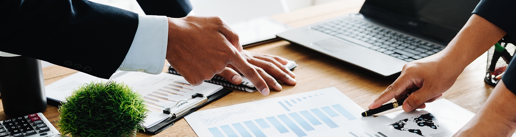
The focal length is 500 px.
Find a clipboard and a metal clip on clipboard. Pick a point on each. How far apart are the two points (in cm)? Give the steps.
Clipboard: at (173, 120), depth: about 75.4 cm
Metal clip on clipboard: at (188, 107), depth: about 78.2 cm
Offset across the image: about 2.5 cm
Depth offset = 78.2 - 75.4 = 2.8 cm
Total distance = sqrt(offset across the image^2 + depth offset^2) = sqrt(2.5^2 + 2.8^2) = 3.8 cm
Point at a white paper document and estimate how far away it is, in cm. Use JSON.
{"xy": [142, 85], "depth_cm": 87.6}
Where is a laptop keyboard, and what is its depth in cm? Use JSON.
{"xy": [380, 38], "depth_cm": 103.8}
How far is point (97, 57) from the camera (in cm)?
68.8
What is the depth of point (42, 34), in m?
0.660
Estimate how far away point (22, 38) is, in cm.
65.9
